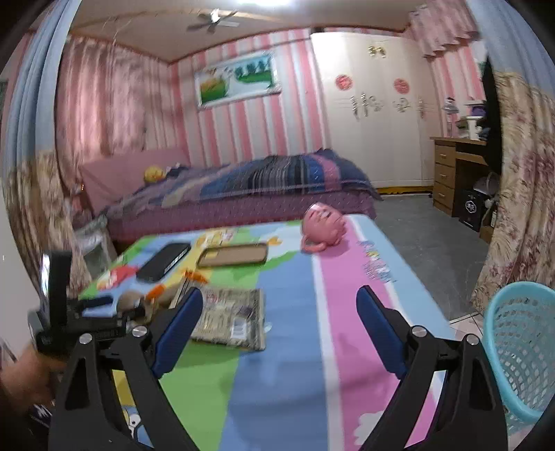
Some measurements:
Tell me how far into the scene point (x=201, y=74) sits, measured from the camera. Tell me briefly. The camera sees point (x=201, y=74) at a depth of 260.9 cm.
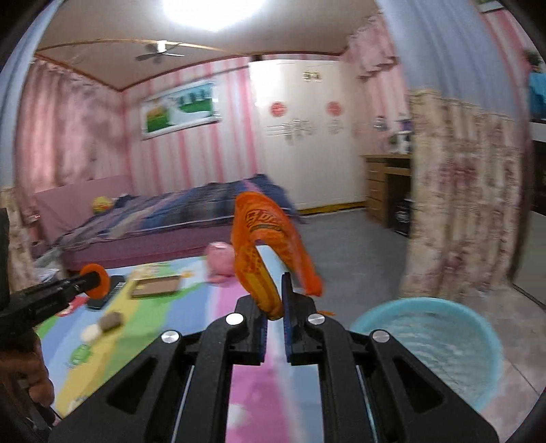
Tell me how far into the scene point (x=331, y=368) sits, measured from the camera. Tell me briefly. The camera sees point (x=331, y=368) at a depth of 5.1 cm.
